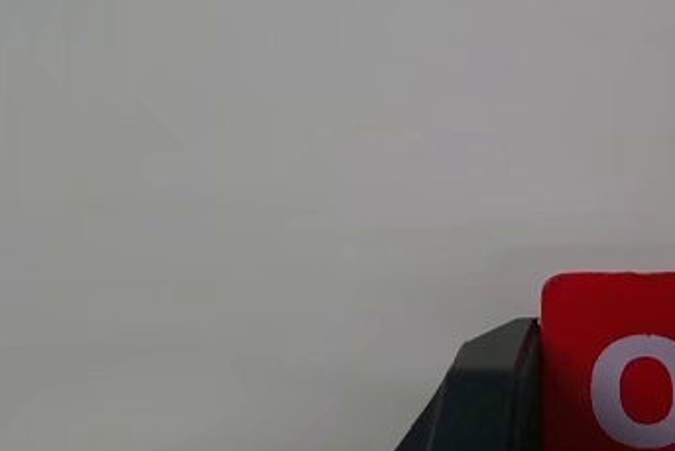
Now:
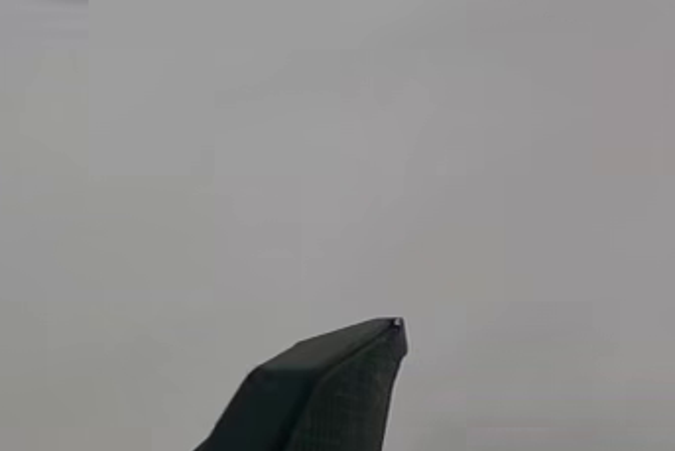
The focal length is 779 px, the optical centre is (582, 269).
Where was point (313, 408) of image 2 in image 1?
on the gripper
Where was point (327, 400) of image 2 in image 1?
on the gripper
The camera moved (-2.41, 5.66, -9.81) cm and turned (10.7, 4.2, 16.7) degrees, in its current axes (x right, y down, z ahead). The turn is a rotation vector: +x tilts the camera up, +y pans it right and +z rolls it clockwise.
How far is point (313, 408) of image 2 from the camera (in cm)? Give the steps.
In image 1: it moves with the camera, so can't triangulate
Depth by eye ≈ 7.1 cm
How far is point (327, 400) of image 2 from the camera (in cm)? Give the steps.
In image 1: it moves with the camera, so can't triangulate
Depth by eye ≈ 7.4 cm
